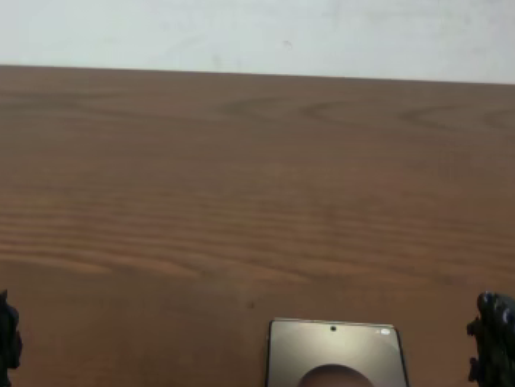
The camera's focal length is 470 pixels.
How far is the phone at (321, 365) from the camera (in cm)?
26.4
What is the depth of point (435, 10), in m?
0.567
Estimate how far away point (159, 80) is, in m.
0.585
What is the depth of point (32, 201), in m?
0.380
